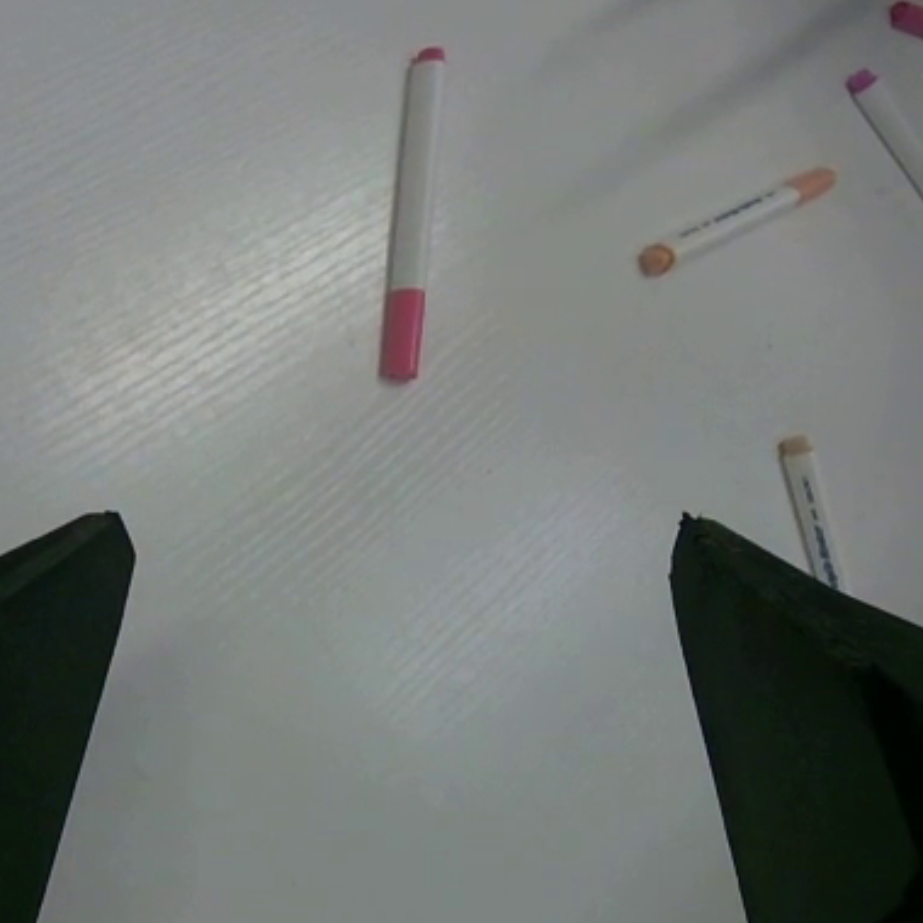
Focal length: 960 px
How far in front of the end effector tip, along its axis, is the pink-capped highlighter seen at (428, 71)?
~0.24 m
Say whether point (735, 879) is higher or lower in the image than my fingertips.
lower
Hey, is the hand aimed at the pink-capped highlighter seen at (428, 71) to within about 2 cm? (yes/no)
no
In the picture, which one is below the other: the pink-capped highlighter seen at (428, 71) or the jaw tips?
the jaw tips
